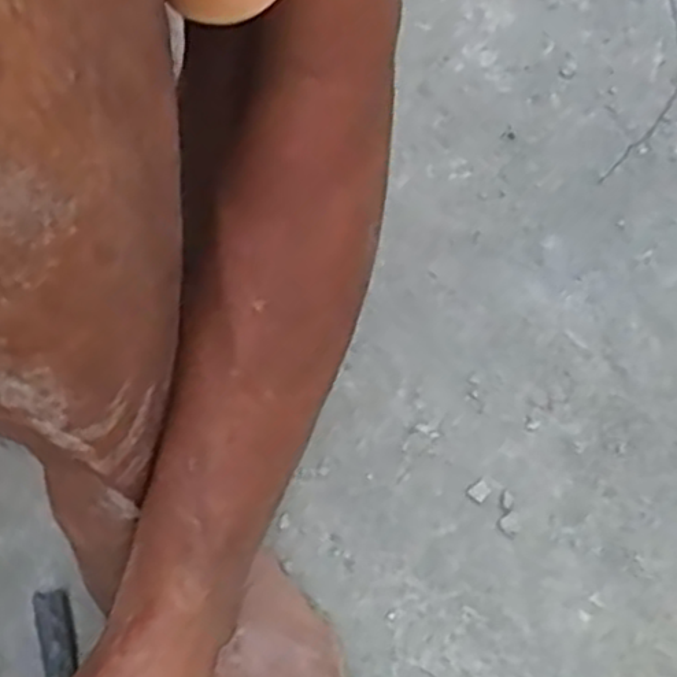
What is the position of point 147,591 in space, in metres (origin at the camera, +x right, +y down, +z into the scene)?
(-0.067, 0.088, 0.319)

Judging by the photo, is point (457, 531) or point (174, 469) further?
point (457, 531)

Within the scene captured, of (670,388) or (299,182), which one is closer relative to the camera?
(299,182)

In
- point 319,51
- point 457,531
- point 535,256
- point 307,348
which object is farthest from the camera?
point 535,256

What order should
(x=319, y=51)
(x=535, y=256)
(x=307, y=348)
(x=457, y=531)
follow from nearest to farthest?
(x=319, y=51)
(x=307, y=348)
(x=457, y=531)
(x=535, y=256)

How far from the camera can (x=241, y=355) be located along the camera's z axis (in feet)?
0.96

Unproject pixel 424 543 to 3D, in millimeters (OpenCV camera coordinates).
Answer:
(42, 101, 451)

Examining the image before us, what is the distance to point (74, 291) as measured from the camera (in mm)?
175

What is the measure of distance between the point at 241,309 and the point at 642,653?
273 millimetres

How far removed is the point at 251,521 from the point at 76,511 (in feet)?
0.23

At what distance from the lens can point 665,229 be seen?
0.53 metres

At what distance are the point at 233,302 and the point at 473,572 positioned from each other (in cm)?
22.3

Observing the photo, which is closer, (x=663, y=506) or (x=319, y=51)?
(x=319, y=51)

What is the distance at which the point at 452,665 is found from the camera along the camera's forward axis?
1.397 ft

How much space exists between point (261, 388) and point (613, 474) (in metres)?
0.24

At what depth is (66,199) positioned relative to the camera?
0.15 metres

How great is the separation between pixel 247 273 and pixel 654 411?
0.913ft

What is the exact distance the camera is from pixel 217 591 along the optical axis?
31.9 cm

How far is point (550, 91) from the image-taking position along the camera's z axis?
0.58 metres

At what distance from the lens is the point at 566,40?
58.7 centimetres

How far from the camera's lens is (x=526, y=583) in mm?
443

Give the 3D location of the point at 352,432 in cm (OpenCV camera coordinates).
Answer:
(0.8, 4.9, 47.9)

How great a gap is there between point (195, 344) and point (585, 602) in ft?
0.83
